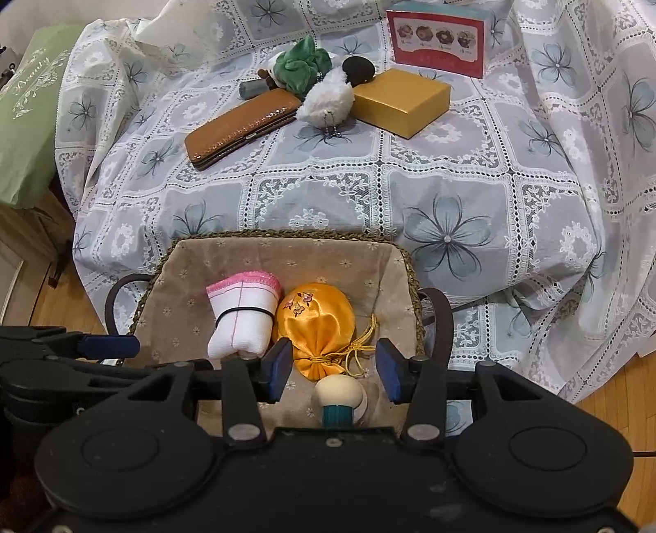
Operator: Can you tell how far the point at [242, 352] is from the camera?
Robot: ~0.243 metres
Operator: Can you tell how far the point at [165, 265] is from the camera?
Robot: ~0.266 metres
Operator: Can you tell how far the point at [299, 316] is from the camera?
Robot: ~0.262 metres
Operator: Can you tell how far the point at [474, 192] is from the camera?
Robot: ~0.235 metres
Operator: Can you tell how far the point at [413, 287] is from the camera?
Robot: ~0.223 metres
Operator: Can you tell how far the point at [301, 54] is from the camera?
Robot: ~0.312 metres
